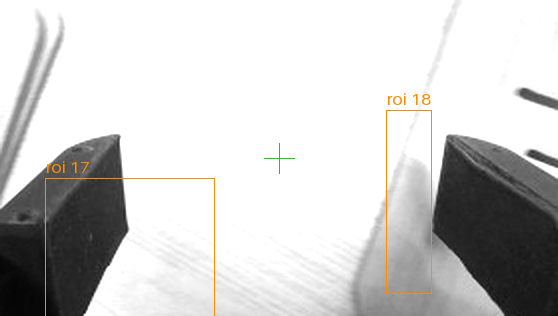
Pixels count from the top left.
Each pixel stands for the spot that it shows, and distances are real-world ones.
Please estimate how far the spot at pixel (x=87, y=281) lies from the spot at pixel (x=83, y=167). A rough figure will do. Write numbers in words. twenty millimetres
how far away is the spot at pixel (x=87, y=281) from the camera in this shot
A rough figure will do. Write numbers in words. seventy-three millimetres
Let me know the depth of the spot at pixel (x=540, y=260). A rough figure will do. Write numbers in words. sixty-eight millimetres
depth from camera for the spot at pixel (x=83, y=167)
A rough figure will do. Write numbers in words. seventy-five millimetres
